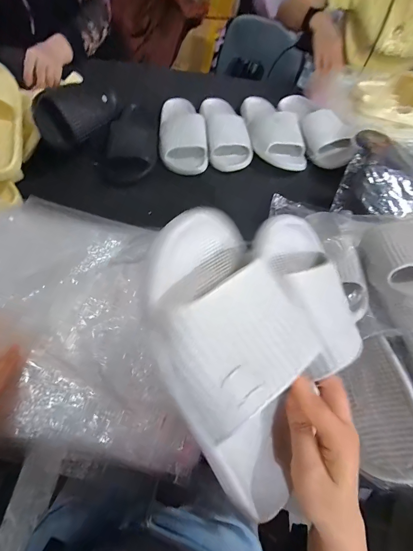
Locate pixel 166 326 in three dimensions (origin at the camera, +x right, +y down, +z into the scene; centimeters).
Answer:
(-2.6, 3.3, 19.1)

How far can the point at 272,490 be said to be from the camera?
0.883ft

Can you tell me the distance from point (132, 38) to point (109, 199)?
3.430ft

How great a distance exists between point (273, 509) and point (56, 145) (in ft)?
2.25

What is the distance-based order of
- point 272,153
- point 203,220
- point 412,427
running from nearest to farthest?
point 203,220 → point 412,427 → point 272,153

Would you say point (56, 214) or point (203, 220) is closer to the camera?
point (203, 220)

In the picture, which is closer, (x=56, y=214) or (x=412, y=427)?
(x=412, y=427)

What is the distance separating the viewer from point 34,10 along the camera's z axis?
37.84 inches

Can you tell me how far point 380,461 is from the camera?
0.33m

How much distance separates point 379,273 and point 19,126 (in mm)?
672

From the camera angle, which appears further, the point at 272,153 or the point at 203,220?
the point at 272,153

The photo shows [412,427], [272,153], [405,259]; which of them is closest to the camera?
[412,427]

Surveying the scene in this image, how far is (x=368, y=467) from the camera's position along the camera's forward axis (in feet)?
1.11

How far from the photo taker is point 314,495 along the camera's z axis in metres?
0.23

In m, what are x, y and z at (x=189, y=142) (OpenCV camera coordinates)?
(-0.039, -0.299, 0.659)

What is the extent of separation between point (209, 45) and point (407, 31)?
4.674ft

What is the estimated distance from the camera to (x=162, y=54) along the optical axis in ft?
4.25

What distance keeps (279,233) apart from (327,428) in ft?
0.55

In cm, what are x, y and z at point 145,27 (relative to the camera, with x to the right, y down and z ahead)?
(-25.7, -104.0, 122.8)

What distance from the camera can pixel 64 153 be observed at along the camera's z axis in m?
0.61

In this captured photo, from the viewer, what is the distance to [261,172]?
675mm

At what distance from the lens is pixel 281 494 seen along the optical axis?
0.28m

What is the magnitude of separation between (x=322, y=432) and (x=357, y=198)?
0.48 m
